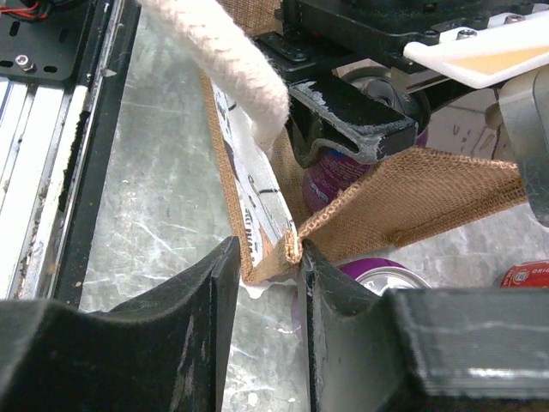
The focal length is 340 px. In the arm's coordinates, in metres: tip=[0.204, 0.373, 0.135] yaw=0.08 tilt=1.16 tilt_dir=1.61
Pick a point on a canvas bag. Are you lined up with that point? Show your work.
Canvas bag: at (380, 215)
Where the gripper would land if lowered vertically: (273, 241)
Offset right in the picture ≈ 0.062 m
Offset up in the picture ≈ 0.022 m
Picture right, in the arm's axes = (cos(yaw), sin(yaw)) = (cos(0.08), sin(0.08)) = (0.997, 0.080)
Picture up, in the arm's axes = (-sin(yaw), cos(yaw)) = (-0.080, 0.997)
Move = offset right · picture right + offset up · picture up = 0.062 · (0.997, 0.080) + 0.022 · (-0.080, 0.997) = (0.060, 0.027) m
Target = tip + move = (0.204, 0.373) + (0.060, 0.027) = (0.264, 0.400) m
Distance to move = √(0.060² + 0.027²) = 0.066 m
Lined up (within 0.02 m)? 0.066 ≥ 0.02, so no
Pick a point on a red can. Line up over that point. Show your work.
Red can: at (533, 274)
Where the gripper would land if lowered vertically: (273, 241)
Offset right in the picture ≈ 0.204 m
Offset up in the picture ≈ -0.005 m
Picture right, in the arm's axes = (cos(yaw), sin(yaw)) = (cos(0.08), sin(0.08)) = (0.997, 0.080)
Picture up, in the arm's axes = (-sin(yaw), cos(yaw)) = (-0.080, 0.997)
Move = offset right · picture right + offset up · picture up = 0.204 · (0.997, 0.080) + (-0.005) · (-0.080, 0.997) = (0.204, 0.011) m
Target = tip + move = (0.204, 0.373) + (0.204, 0.011) = (0.408, 0.384) m
Distance to move = √(0.204² + 0.011²) = 0.204 m
Already lined up (within 0.02 m)? 0.204 ≥ 0.02, so no
